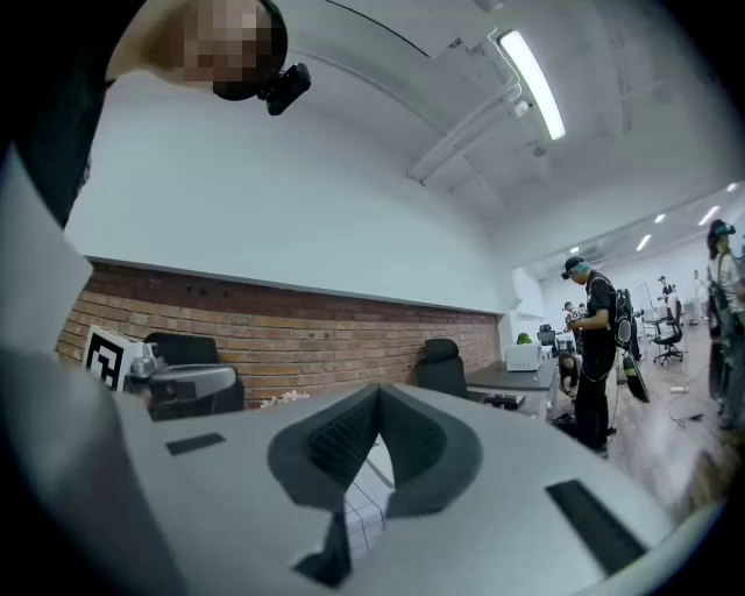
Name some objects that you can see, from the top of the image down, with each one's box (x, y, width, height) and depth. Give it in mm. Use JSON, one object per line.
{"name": "black office chair", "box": [414, 339, 54, 59], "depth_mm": 1238}
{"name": "white box", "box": [505, 343, 37, 28], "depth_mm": 1376}

